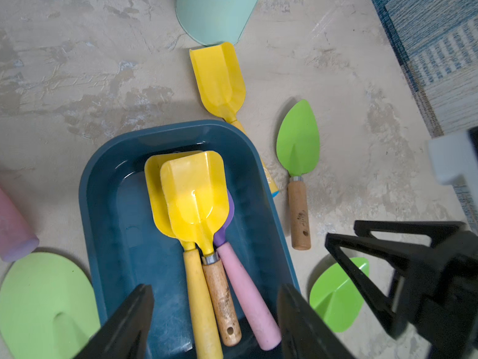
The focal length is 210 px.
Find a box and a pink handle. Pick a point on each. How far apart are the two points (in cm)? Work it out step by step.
Box: at (122, 234), depth ≈ 21.5 cm
Pink handle: at (247, 298), depth ≈ 21.1 cm
Gap across the image ≈ 14.2 cm
Depth gap = 21.5 − 21.1 = 0.4 cm
Distance = √(gap across the image² + depth gap²) = √(14.2² + 0.4²) = 14.2 cm
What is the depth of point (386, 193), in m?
0.343
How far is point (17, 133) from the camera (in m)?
0.209
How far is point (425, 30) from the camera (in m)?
0.423
